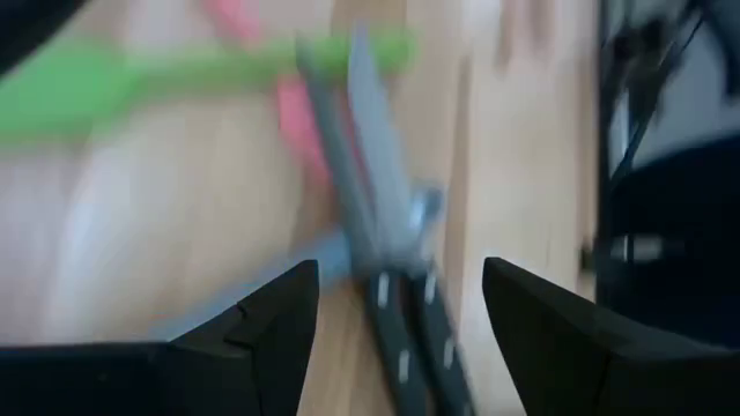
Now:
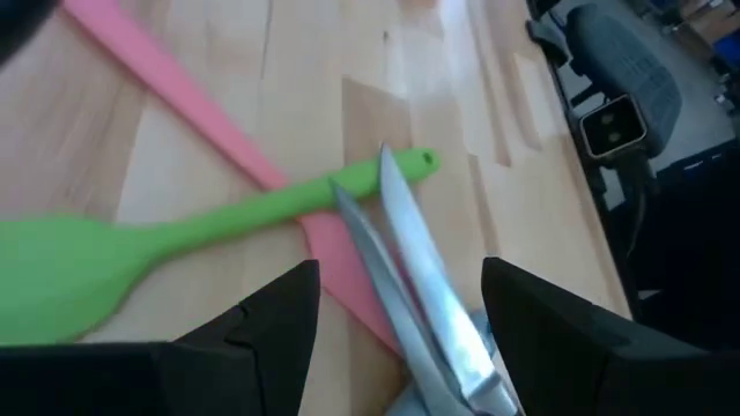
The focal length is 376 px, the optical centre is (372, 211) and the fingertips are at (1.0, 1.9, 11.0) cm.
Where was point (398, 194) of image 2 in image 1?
[364, 82]
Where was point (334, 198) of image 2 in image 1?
[306, 65]
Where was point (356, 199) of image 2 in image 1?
[329, 70]
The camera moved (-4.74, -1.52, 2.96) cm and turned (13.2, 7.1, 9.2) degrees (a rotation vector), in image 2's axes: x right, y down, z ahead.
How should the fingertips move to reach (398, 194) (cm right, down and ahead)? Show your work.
Same point in image 1: (364, 82)
Lens distortion: small
Without the rotation = (364, 82) rotated by (-13.2, -7.1, -9.2) degrees = (305, 178)
Parallax in x = 305 - 398 = -93 px
Pixels from centre = 305 - 372 = -67 px
Depth = (focal length * move right - pixels from centre * move ahead) / parallax = (376 * (-4.74) - (-67) * 2.96) / (-93) = (-1782.24 - (-198.32)) / (-93) = -1583.92 / (-93) = 17.0 cm
Right of the camera = (x - centre x) * depth / focal length = (398 - 372) * 17.0 / 376 = 1.2 cm
Down from the camera = (y - centre y) * depth / focal length = (194 - 211) * 17.0 / 376 = -0.8 cm
From the fingertips = (right, down, depth) - fingertips = (1.2, -0.8, 17.0) - (1.0, 1.9, 11.0) = (0.2, -2.7, 6.0) cm
Would the fingertips close on that exact spot? no
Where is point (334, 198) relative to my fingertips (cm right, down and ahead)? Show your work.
Same point in image 1: (306, 65)
Lens distortion: small
Without the rotation = (306, 65) rotated by (-13.2, -7.1, -9.2) degrees = (246, 170)
Parallax in x = 246 - 334 = -88 px
Pixels from centre = 246 - 372 = -126 px
Depth = (focal length * move right - pixels from centre * move ahead) / parallax = (376 * (-4.74) - (-126) * 2.96) / (-88) = (-1782.24 - (-372.96)) / (-88) = -1409.28 / (-88) = 16.0 cm
Right of the camera = (x - centre x) * depth / focal length = (334 - 372) * 16.0 / 376 = -1.6 cm
Down from the camera = (y - centre y) * depth / focal length = (198 - 211) * 16.0 / 376 = -0.6 cm
From the fingertips = (right, down, depth) - fingertips = (-1.6, -0.6, 16.0) - (1.0, 1.9, 11.0) = (-2.6, -2.5, 5.0) cm
Would the fingertips close on that exact spot? no
